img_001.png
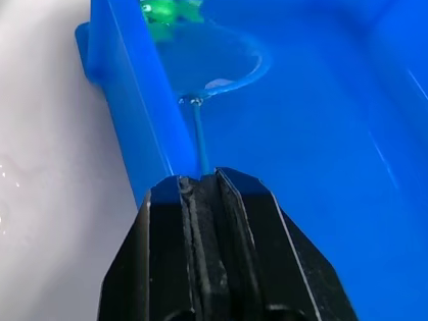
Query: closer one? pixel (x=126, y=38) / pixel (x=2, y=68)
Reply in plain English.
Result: Pixel (x=126, y=38), by the look of it.
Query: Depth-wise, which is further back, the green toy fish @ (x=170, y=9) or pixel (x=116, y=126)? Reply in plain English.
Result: That's the green toy fish @ (x=170, y=9).
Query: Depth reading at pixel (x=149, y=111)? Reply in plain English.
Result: Roughly 120 millimetres from the viewpoint.
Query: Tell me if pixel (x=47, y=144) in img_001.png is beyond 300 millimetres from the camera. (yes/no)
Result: no
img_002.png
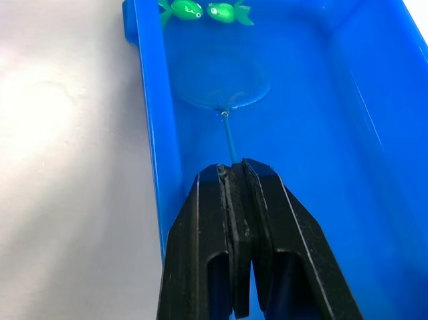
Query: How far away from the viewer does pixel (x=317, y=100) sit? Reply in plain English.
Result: 208 millimetres.
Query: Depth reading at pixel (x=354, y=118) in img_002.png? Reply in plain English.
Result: 210 millimetres, roughly.
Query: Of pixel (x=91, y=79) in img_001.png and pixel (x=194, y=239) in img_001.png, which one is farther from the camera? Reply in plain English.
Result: pixel (x=91, y=79) in img_001.png
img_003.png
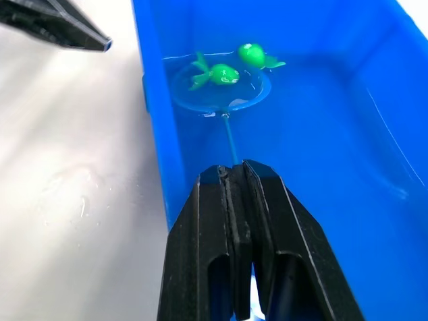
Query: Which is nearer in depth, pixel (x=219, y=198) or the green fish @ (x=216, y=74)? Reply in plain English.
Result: Looks like pixel (x=219, y=198).
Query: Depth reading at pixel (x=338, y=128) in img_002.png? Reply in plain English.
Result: Somewhere near 203 millimetres.
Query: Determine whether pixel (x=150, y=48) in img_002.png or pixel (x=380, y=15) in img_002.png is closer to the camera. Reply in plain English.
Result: Pixel (x=150, y=48) in img_002.png sits closer.
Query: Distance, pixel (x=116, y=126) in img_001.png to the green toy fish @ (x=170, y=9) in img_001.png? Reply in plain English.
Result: Somewhere around 85 millimetres.
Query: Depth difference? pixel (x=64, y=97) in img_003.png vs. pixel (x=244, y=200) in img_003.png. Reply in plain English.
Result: About 164 millimetres further away.
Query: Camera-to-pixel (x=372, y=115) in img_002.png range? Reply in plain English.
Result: About 203 millimetres from the camera.
